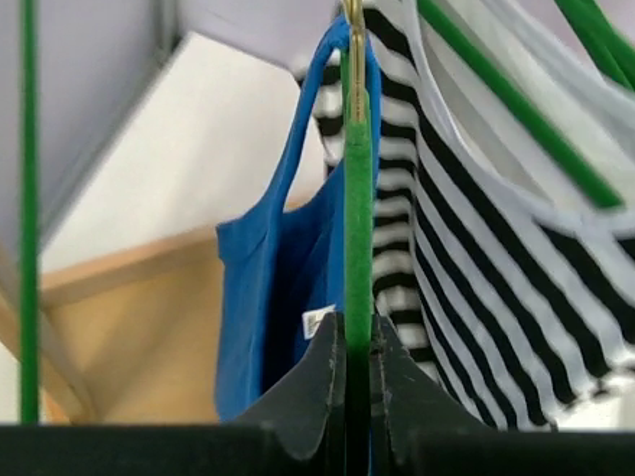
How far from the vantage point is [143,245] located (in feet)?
1.893

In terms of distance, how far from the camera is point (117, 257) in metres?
0.565

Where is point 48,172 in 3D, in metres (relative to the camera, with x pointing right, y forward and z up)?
(-0.293, 0.646, 0.071)

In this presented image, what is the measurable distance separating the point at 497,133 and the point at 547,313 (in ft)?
0.399

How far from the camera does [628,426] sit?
2.054ft

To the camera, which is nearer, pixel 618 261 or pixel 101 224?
pixel 618 261

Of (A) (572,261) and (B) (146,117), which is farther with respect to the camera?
(B) (146,117)

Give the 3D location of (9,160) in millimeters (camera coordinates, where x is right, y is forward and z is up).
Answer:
(-294, 569, 73)

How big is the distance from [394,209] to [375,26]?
0.179 m

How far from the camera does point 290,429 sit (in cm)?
7.9

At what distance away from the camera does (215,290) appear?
2.017 ft

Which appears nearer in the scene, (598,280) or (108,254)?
(598,280)

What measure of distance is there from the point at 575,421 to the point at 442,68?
0.467m

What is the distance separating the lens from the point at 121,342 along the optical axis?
0.570 m

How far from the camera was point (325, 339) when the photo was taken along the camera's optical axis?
125 mm

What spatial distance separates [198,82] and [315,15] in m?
0.177

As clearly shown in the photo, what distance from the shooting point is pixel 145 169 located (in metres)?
0.681

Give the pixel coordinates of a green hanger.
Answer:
(360, 198)
